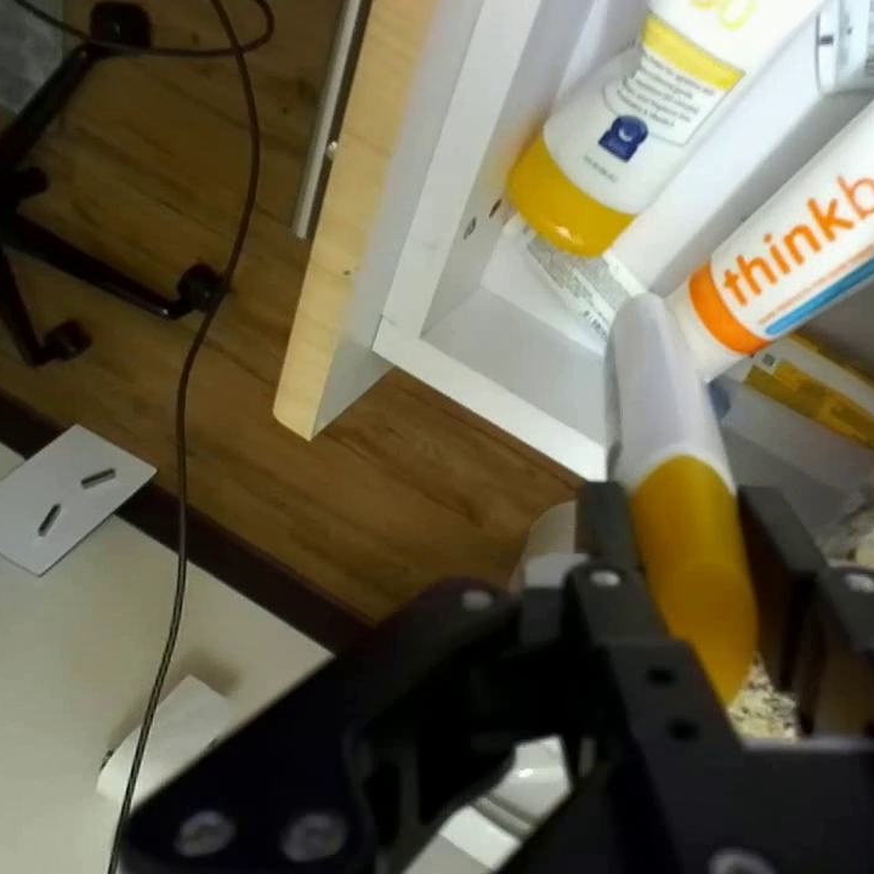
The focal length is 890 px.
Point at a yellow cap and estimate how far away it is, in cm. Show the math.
Pixel: (563, 214)
Edge pixels: (516, 164), (608, 245)
Span in pixels = sqrt((608 - 516)**2 + (245 - 164)**2) = 123 px
True span ~ 4.2 cm
Distance = focal length * true span / span in pixels = 890 * 4.2 / 123 = 30.4 cm
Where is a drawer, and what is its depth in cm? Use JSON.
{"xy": [450, 317], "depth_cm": 34.9}
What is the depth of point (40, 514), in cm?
160.2
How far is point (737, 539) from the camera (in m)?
0.156
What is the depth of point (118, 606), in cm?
154.0
